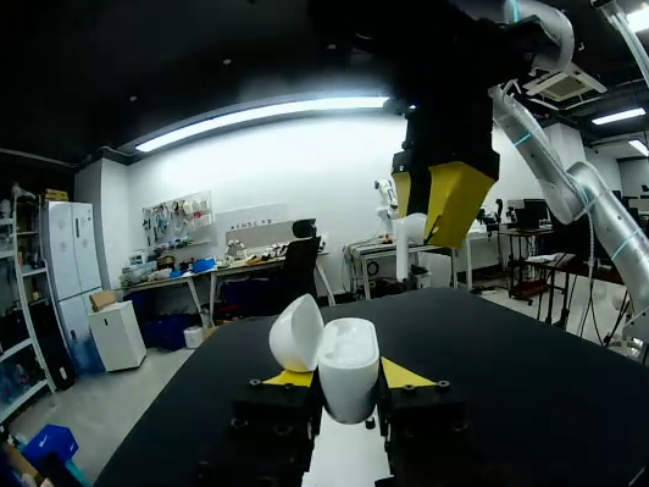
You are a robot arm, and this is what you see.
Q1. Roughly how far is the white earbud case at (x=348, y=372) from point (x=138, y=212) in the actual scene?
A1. approx. 4.09 meters

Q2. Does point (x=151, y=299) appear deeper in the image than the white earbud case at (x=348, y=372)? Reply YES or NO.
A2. YES

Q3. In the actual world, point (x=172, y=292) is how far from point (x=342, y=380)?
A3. approx. 3.54 meters

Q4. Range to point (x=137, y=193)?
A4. approx. 3.05 meters

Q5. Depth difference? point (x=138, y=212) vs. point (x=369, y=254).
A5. approx. 0.78 meters

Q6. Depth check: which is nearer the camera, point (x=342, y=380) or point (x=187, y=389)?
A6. point (x=342, y=380)

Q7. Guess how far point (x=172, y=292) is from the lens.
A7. approx. 2.93 meters

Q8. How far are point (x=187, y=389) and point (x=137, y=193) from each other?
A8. approx. 3.89 meters

